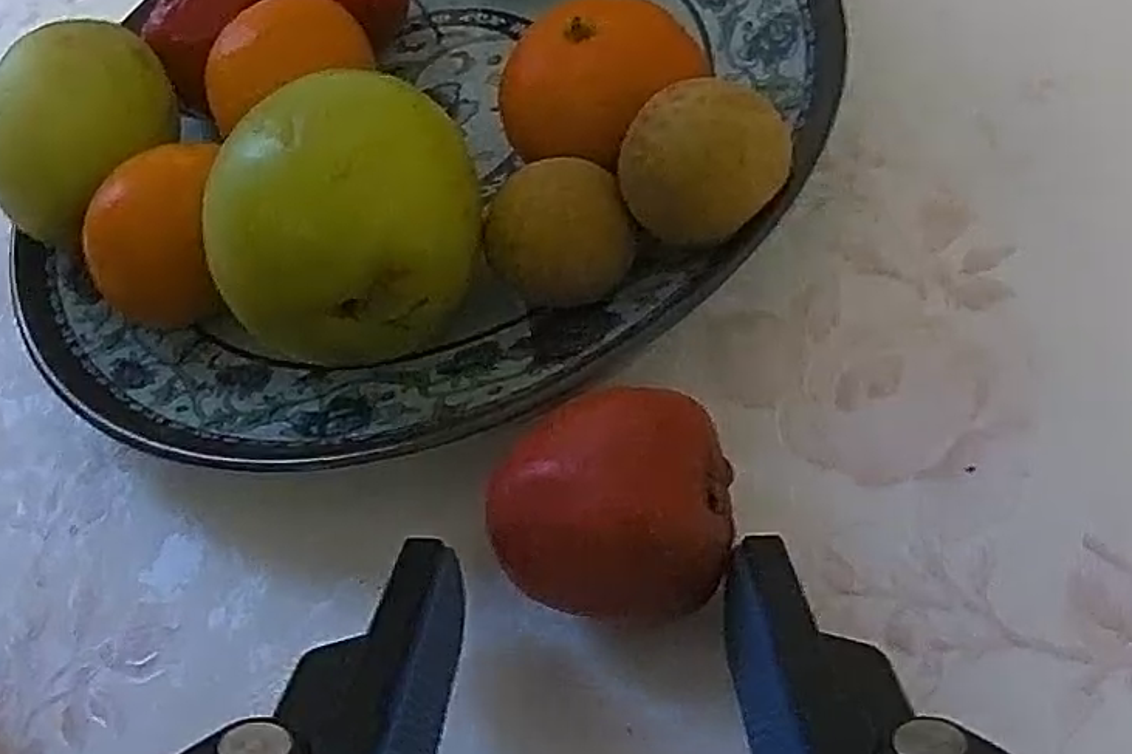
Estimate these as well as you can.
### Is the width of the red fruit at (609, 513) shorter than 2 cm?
no

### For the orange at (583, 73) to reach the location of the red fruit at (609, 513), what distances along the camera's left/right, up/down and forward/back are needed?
0 cm right / 6 cm down / 4 cm back

